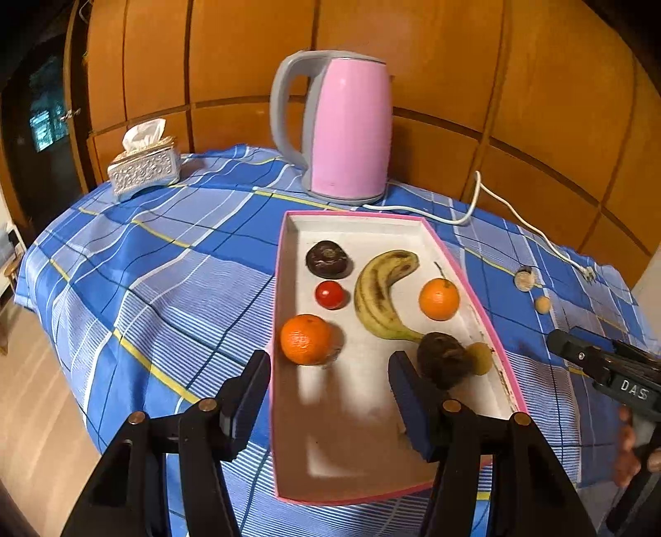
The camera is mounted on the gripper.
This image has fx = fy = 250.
> To move the yellowish fruit at [478, 351] toward the frame edge it is already nearest, should the wrist yaw left or right?
left
> If a push sent the yellowish fruit at [478, 351] sliding away from the red tomato at [329, 293], which direction would it head from the camera's viewpoint, right or left?
right
